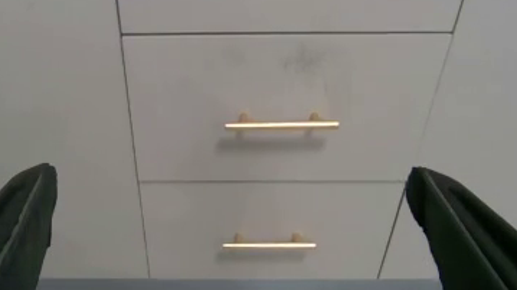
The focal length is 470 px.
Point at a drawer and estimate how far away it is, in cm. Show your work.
Location: (357, 78)
Opposite edges: (131, 108), (428, 108)
Size in the image = 428 − 131 = 297 px
True size ≈ 39.6 cm
Depth = focal length × true size / size in the image = 470 × 39.6 / 297 = 62.7 cm
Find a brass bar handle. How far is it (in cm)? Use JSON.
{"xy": [316, 121], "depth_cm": 63.7}
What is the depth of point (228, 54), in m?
0.582
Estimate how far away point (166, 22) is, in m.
0.558
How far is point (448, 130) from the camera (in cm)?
64.4
